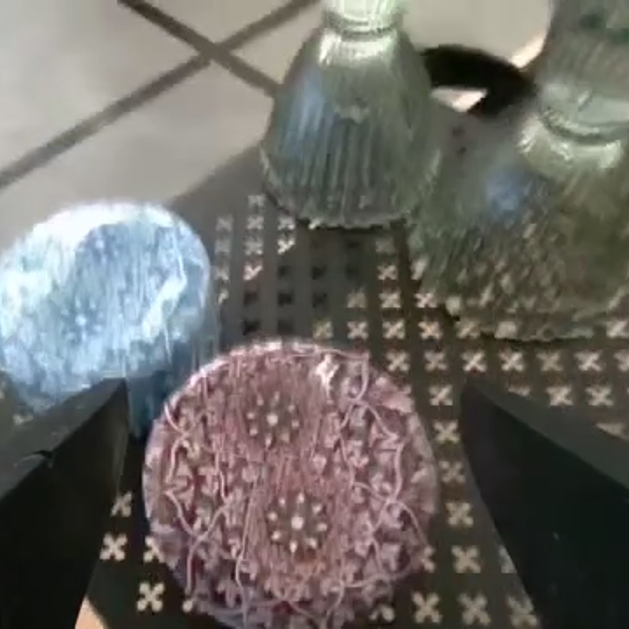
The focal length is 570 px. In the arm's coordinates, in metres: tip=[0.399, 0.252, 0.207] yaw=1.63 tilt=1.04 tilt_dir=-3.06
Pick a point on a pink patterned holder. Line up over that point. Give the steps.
Pink patterned holder: pixel (292, 484)
Where the gripper would land: (298, 435)
Offset right in the picture ≈ -0.002 m
Offset up in the picture ≈ -0.010 m
Picture right, in the arm's axes = (cos(yaw), sin(yaw)) = (cos(1.63), sin(1.63)) = (-0.059, 0.998)
Picture up, in the arm's axes = (-sin(yaw), cos(yaw)) = (-0.998, -0.059)
Move = offset right * picture right + offset up * picture up = -0.002 * (-0.059, 0.998) + (-0.010) * (-0.998, -0.059) = (0.010, -0.001) m
Goal = tip + move = (0.399, 0.252) + (0.010, -0.001) = (0.409, 0.251) m
Length of the move = sqrt(0.010^2 + (-0.001)^2) = 0.010 m
Already lined up (within 0.02 m)? 0.010 < 0.02, so yes
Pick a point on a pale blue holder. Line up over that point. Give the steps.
Pale blue holder: pixel (98, 310)
Where the gripper would land: (298, 435)
Offset right in the picture ≈ -0.045 m
Offset up in the picture ≈ 0.033 m
Picture right, in the arm's axes = (cos(yaw), sin(yaw)) = (cos(1.63), sin(1.63)) = (-0.059, 0.998)
Picture up, in the arm's axes = (-sin(yaw), cos(yaw)) = (-0.998, -0.059)
Move = offset right * picture right + offset up * picture up = -0.045 * (-0.059, 0.998) + 0.033 * (-0.998, -0.059) = (-0.030, -0.047) m
Goal = tip + move = (0.399, 0.252) + (-0.030, -0.047) = (0.369, 0.205) m
Length of the move = sqrt((-0.030)^2 + (-0.047)^2) = 0.056 m
Already lined up (within 0.02 m)? 0.056 >= 0.02, so no
